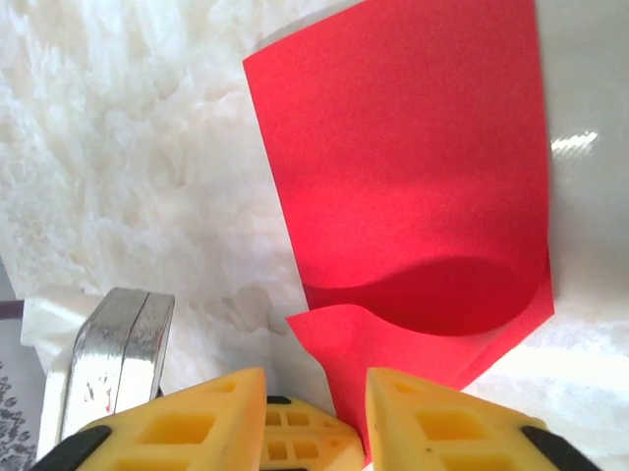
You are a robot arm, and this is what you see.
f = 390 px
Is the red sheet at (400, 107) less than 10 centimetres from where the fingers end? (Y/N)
Y
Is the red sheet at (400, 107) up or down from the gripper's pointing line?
up
